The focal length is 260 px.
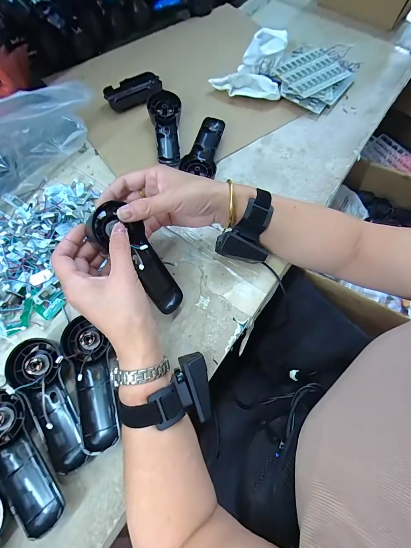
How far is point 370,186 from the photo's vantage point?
776 millimetres

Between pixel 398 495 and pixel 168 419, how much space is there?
0.585ft

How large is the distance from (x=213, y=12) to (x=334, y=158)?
535mm

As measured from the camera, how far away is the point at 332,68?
0.516m

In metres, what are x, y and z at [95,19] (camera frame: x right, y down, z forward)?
(-0.259, -0.601, 0.619)

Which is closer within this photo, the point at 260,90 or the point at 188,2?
the point at 260,90

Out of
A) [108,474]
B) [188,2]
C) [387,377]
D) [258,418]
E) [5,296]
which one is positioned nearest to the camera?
[387,377]

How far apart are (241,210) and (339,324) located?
12.01 inches

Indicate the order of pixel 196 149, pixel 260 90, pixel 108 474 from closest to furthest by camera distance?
pixel 108 474
pixel 196 149
pixel 260 90

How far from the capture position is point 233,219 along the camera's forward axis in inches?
13.78

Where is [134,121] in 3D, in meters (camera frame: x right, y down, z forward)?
(-0.137, -0.291, 0.502)

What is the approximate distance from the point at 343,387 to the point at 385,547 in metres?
0.146

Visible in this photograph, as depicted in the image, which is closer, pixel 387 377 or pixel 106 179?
pixel 387 377

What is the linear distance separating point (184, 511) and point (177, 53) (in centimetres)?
101.5

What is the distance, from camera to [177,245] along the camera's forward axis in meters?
0.408

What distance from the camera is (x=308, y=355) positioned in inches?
17.39

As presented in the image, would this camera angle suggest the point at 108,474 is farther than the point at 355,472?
Yes

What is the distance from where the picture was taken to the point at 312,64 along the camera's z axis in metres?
0.515

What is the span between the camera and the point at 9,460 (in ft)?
0.938

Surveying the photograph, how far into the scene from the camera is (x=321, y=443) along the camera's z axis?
0.222 meters

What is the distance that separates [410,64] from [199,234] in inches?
24.88

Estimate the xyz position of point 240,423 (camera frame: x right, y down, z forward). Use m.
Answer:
(0.056, 0.242, 0.425)

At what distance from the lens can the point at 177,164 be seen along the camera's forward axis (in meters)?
0.445
